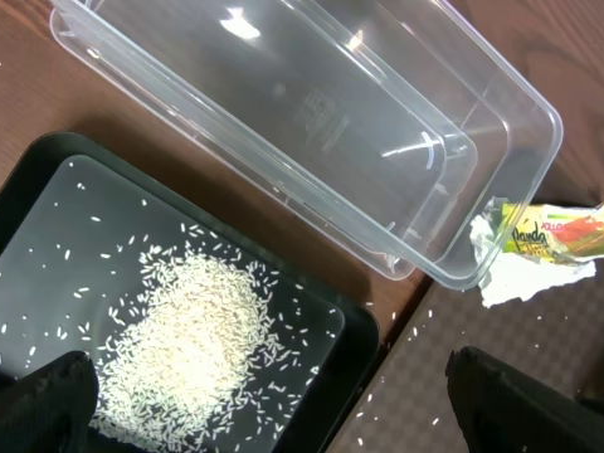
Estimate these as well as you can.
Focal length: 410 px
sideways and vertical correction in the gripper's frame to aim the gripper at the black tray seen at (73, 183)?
left: 13.3 cm; down: 2.4 cm

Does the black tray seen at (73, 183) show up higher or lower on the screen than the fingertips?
higher

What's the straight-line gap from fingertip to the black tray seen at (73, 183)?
23.6 cm

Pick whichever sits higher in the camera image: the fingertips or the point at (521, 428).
the fingertips

